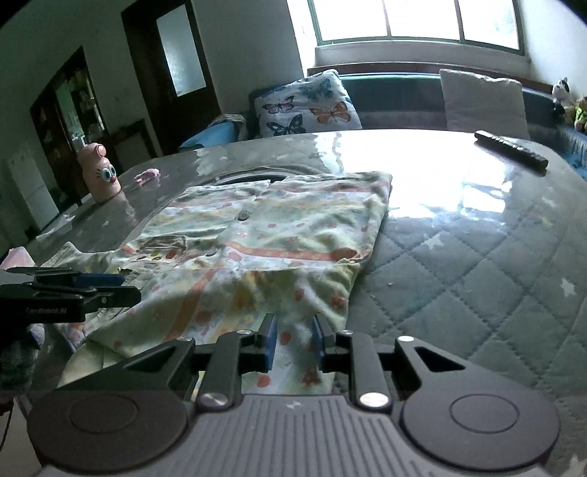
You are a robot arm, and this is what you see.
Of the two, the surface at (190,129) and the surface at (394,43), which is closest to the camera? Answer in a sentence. The surface at (394,43) is nearer.
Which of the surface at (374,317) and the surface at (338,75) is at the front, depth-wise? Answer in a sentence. The surface at (374,317) is nearer.
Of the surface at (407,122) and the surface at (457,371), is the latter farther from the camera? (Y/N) N
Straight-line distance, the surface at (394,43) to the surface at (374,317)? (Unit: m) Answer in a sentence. The distance is about 2.56 metres.
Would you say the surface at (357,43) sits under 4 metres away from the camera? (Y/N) Y
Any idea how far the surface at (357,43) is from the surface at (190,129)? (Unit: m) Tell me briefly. About 1.80 metres.
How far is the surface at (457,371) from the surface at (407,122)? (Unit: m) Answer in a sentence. My estimate is 1.85 metres.
